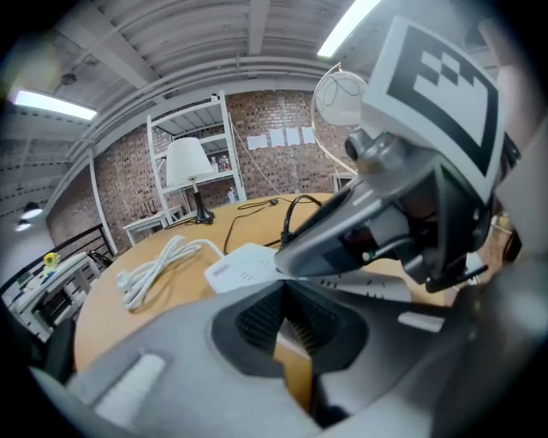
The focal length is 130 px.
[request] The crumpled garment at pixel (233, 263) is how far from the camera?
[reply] This image doesn't seem to have a crumpled garment in it.
[request] If I'm looking through this camera, how far away is the strip at pixel (241, 265)?
[reply] roughly 0.5 feet
[request] So how far away from us is the point at (302, 192) in this picture?
[reply] roughly 6.9 feet
